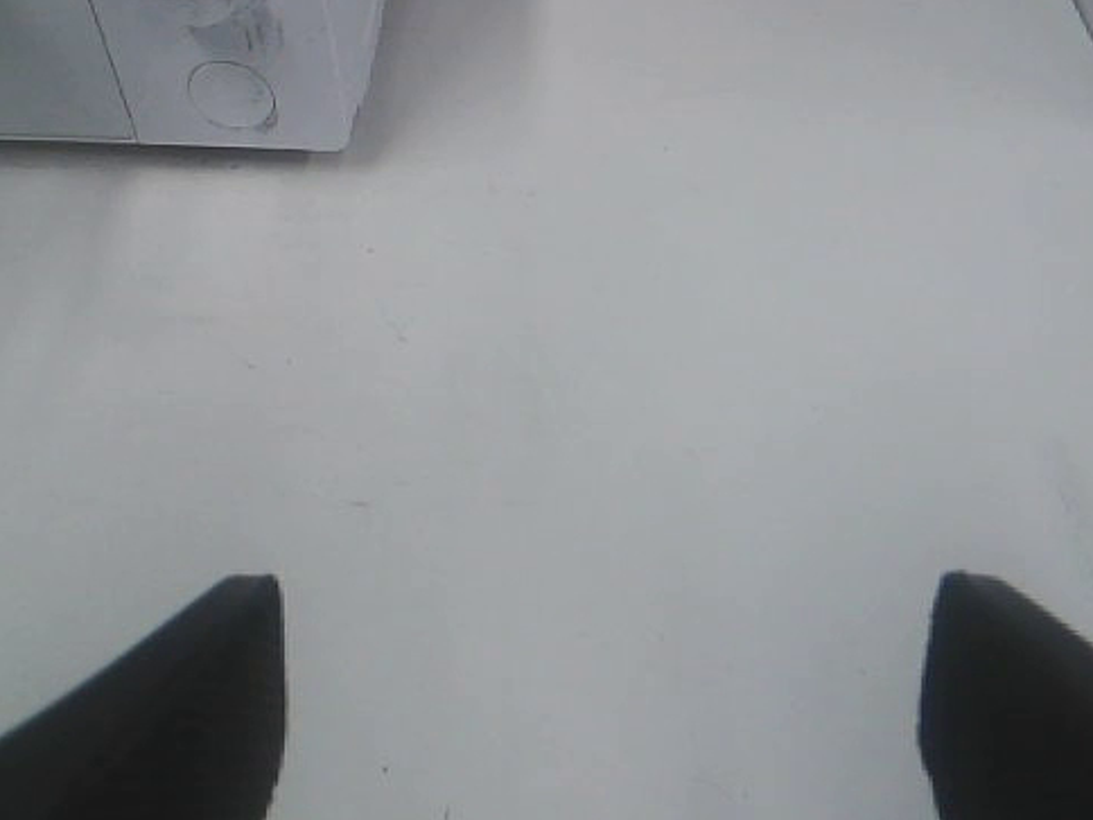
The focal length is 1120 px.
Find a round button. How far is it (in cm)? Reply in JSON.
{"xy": [231, 91], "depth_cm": 48.6}
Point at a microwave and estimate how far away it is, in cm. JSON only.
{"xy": [195, 5], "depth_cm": 43.6}
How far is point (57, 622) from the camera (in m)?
0.380
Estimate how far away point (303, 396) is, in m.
0.444
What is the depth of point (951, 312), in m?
0.491
